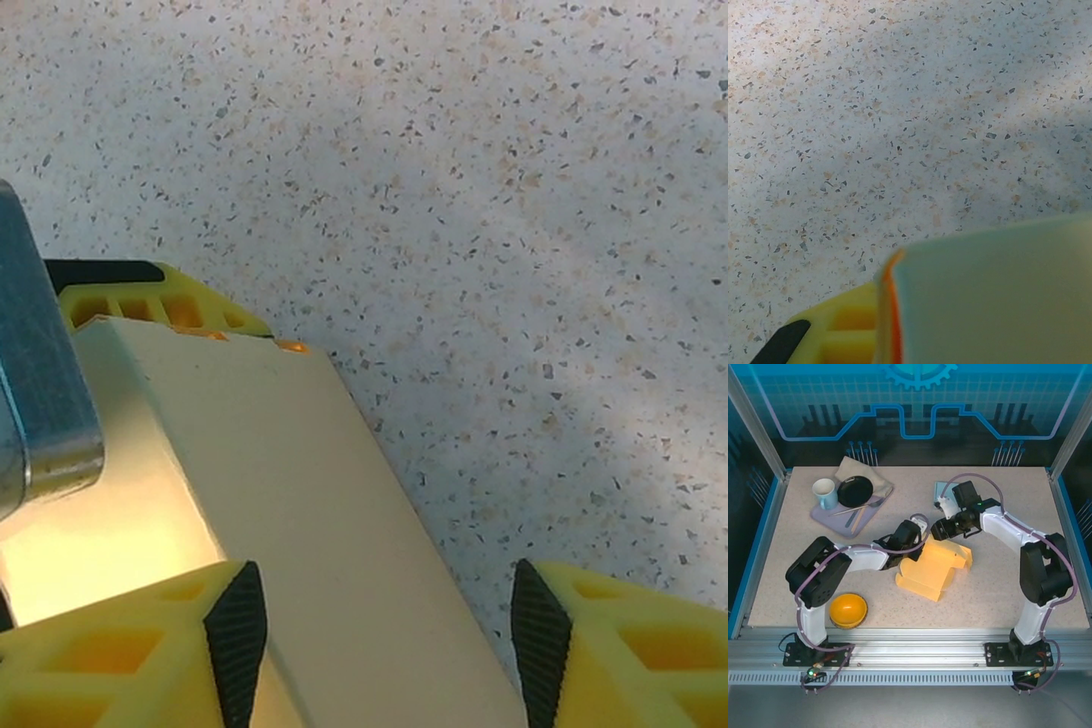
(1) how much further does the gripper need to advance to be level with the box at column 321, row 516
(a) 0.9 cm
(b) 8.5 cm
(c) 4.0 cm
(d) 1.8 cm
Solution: (c)
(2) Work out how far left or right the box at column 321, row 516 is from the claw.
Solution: 1.4 cm left.
